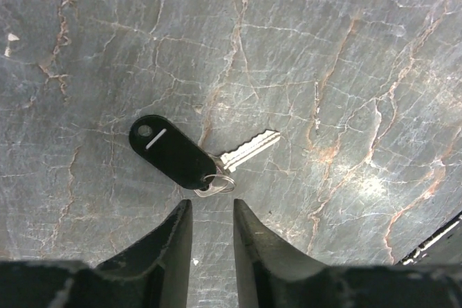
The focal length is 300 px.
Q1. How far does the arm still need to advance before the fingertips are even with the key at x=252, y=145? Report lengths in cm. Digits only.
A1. 2.4

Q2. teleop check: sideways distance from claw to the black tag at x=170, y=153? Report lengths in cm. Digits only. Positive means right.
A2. -1.9

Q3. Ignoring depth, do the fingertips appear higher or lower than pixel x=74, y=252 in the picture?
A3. higher

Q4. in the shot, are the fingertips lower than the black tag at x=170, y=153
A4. yes

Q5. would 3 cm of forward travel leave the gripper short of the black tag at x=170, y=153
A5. no

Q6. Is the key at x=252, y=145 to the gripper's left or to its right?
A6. right

